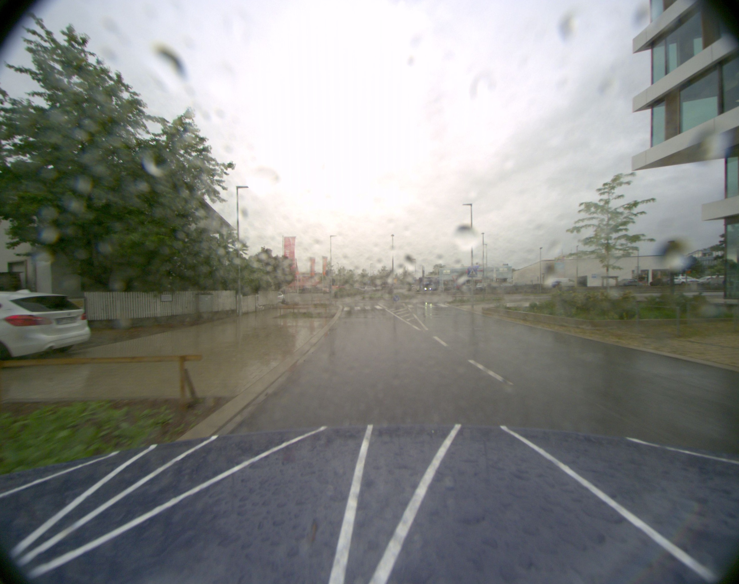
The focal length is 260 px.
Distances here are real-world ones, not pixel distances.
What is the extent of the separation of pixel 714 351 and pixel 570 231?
8993mm

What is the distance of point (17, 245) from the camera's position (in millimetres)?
10476

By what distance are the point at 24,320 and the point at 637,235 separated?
66.4ft

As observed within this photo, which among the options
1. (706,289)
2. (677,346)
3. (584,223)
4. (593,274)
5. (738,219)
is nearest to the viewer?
(677,346)

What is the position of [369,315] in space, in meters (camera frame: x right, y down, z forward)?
(-0.25, 5.69, 71.15)

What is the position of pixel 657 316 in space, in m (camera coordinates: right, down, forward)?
(10.36, 0.80, 9.39)

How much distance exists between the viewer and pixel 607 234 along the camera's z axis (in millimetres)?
11588

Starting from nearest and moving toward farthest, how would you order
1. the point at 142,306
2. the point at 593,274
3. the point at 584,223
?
the point at 142,306 < the point at 584,223 < the point at 593,274

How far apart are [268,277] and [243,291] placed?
7.43 metres

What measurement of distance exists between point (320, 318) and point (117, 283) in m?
10.1

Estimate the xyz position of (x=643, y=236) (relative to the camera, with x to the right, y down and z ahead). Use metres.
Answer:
(12.03, -2.57, 11.44)

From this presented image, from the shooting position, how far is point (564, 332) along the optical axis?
8984mm

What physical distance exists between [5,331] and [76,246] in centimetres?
821

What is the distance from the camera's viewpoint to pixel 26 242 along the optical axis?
415 inches

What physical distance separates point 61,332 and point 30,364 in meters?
1.17

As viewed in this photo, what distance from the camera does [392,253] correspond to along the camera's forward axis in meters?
29.8

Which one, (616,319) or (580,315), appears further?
(580,315)

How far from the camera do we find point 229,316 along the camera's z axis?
15.5 meters

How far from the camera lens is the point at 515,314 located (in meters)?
12.5

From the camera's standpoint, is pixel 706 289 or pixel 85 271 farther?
pixel 706 289

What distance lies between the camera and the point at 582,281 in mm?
47382

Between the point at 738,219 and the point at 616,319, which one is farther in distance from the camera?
the point at 738,219

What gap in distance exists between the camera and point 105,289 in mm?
11502
